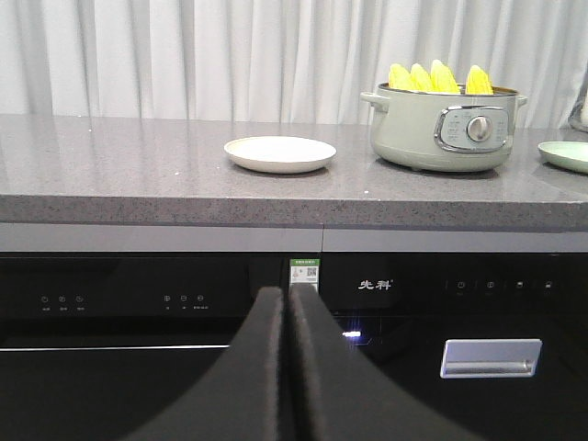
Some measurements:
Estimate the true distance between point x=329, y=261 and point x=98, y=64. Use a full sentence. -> The distance from point x=329, y=261 to point x=98, y=64 is 837 millimetres.
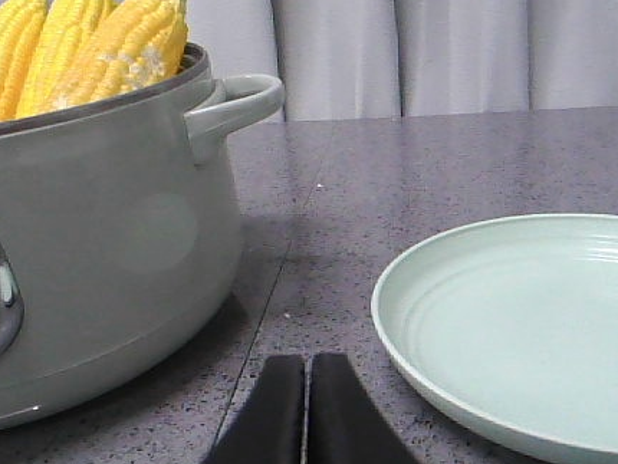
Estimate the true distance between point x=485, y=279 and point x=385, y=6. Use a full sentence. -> The distance from point x=485, y=279 to point x=385, y=6 is 404 millimetres.
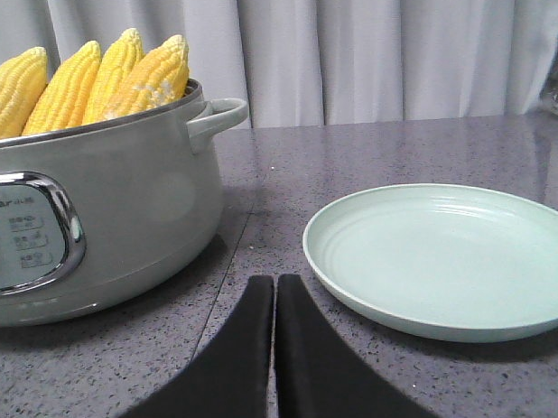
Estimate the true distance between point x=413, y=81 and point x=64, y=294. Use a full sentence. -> The distance from point x=413, y=81 to point x=64, y=294 is 615 millimetres.
